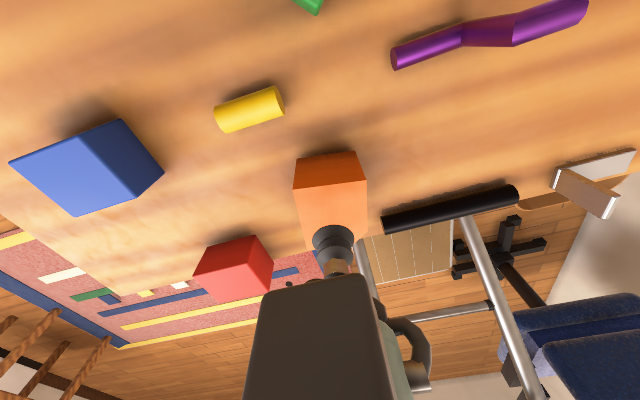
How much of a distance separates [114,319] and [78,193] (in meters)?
2.29

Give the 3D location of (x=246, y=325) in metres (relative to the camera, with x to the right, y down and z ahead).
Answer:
(-0.613, 1.047, 1.889)

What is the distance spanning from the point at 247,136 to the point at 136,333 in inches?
98.20

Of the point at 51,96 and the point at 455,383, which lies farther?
the point at 455,383

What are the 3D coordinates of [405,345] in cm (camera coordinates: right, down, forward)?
(82.4, 140.2, 218.2)

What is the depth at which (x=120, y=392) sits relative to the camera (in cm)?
271.2

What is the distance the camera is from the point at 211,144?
0.18 m

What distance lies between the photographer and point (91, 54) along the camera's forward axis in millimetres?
148

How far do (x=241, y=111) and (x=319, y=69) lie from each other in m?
0.06

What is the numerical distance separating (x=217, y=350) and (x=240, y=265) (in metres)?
2.52

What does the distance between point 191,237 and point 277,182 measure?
120 mm

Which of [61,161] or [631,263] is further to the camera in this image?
[631,263]

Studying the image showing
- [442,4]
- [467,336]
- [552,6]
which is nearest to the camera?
[552,6]

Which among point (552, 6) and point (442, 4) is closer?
point (552, 6)

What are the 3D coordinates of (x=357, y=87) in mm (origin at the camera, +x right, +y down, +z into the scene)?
(27, -81, 163)

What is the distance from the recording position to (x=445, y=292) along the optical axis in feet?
5.54

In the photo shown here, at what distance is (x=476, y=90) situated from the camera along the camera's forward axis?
0.17 metres

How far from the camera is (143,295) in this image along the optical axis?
153.9 centimetres

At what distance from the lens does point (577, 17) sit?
0.10m

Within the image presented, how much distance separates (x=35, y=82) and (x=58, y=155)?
6.1 centimetres

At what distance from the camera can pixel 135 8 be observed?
0.14m

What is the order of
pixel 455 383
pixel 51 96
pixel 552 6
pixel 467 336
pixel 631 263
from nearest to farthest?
pixel 552 6, pixel 51 96, pixel 631 263, pixel 467 336, pixel 455 383

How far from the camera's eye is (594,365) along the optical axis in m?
0.74
